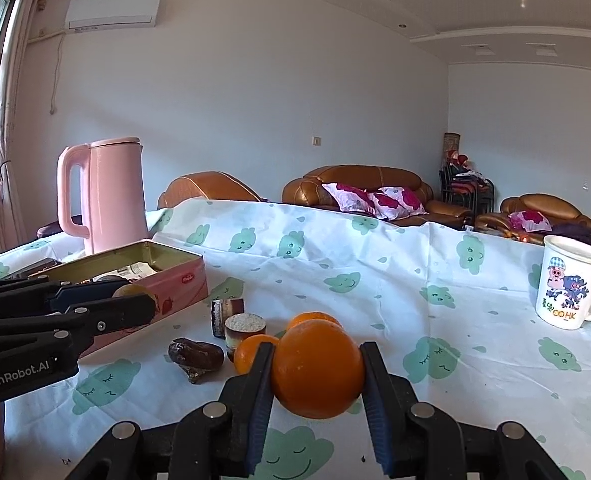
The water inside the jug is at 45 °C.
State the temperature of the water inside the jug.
The water inside the jug is at 45 °C.
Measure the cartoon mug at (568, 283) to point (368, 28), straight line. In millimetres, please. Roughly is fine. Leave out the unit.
3980
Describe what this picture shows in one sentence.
A black gripper holds an orange fruit above a table with a cloud-patterned cloth, with a pink jug, a box, a mug and other small items on it and brown sofas in the background.
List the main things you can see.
Orange fruits, gripper, pink jug, box, mug, tablecloth, sofas, cushions
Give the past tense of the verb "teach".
Taught
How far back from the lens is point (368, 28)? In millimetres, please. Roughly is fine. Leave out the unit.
3108
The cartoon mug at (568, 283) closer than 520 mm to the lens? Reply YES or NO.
YES
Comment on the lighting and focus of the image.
The room is lit by soft, fairly even light, and the image is mostly in focus.
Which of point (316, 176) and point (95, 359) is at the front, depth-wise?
point (95, 359)
